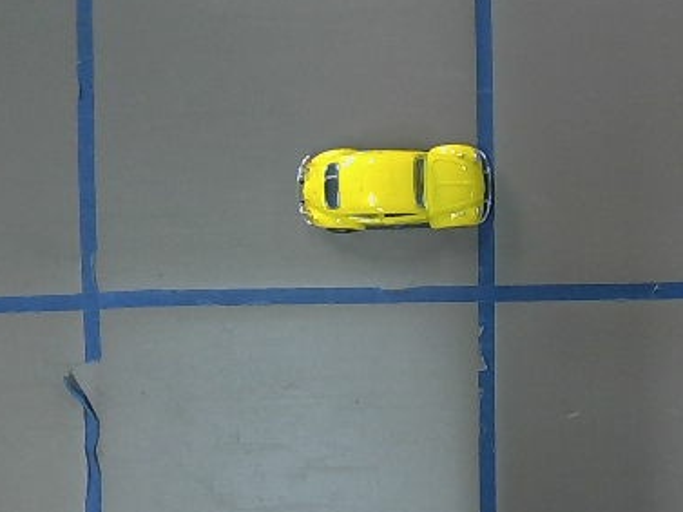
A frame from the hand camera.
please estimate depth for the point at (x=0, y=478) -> 52.9 centimetres
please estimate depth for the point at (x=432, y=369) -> 50.2 centimetres
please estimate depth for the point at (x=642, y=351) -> 48.7 centimetres
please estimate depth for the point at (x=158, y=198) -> 52.5 centimetres
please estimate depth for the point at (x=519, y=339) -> 49.6 centimetres
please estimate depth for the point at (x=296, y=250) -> 51.5 centimetres
